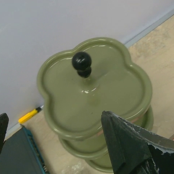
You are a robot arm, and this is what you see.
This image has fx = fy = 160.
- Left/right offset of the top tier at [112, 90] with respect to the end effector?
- 86 millimetres to the right or so.
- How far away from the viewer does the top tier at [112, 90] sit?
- 260 millimetres or so.
